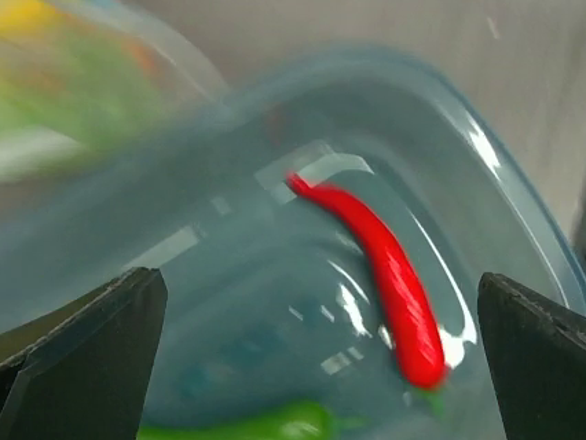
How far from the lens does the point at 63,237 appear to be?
0.39m

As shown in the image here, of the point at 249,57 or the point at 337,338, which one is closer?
the point at 337,338

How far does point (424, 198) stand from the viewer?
367 millimetres

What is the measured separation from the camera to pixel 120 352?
0.393ft

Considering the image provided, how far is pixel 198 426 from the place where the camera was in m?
0.35

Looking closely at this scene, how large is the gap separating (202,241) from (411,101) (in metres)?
0.17

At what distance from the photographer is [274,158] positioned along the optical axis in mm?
376

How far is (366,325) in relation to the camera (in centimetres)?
36.1

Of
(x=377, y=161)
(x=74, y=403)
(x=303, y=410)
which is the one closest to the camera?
(x=74, y=403)

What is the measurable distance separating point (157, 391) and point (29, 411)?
293mm

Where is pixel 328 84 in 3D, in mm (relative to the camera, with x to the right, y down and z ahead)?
(21, -79, 313)

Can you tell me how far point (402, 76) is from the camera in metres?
0.31

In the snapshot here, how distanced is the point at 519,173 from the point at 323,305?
15.2cm

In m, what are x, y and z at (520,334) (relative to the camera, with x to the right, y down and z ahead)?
(0.049, 0.025, 0.113)

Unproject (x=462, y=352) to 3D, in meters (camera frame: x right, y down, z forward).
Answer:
(0.113, 0.088, 0.351)

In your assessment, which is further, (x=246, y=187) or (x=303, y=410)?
(x=246, y=187)

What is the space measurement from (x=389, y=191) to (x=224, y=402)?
0.18 meters

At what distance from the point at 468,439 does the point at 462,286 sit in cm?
9.8

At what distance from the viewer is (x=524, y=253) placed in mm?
308

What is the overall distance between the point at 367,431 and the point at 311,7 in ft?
1.02

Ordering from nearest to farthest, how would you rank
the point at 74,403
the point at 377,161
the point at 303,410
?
1. the point at 74,403
2. the point at 303,410
3. the point at 377,161

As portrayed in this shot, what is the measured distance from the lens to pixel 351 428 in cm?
34.7
